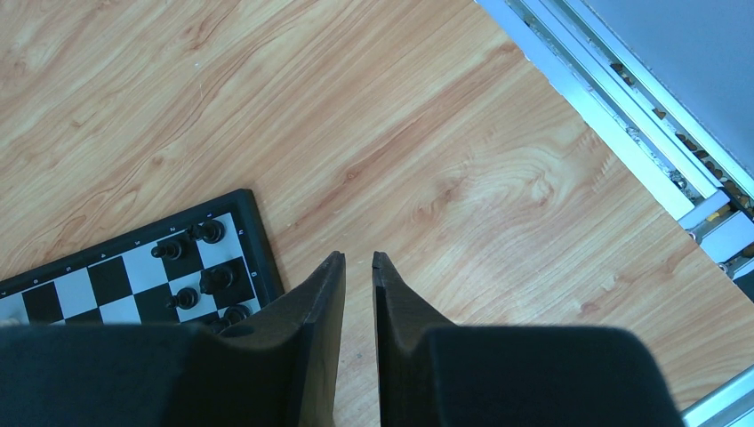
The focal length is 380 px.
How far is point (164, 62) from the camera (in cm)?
30.6
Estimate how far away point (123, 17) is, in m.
0.312
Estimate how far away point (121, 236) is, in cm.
29.2
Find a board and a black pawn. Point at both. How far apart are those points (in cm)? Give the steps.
Board: at (111, 285), depth ≈ 29.1 cm
Black pawn: at (218, 277), depth ≈ 26.2 cm
Offset in the image plane ≈ 9.5 cm
Depth offset = 29.1 − 26.2 = 2.9 cm
Distance = √(offset in the image plane² + depth offset²) = √(9.5² + 2.9²) = 9.9 cm
